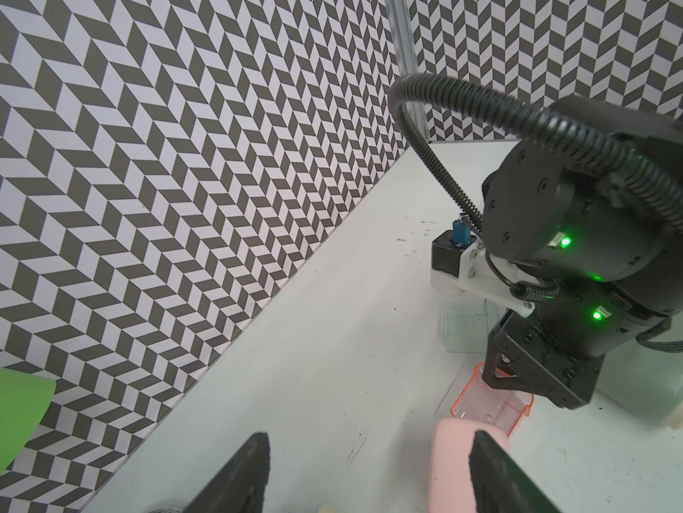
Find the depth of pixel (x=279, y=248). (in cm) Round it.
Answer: 53
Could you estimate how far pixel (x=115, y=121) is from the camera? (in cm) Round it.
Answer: 35
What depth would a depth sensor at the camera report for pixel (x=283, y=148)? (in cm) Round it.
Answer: 50
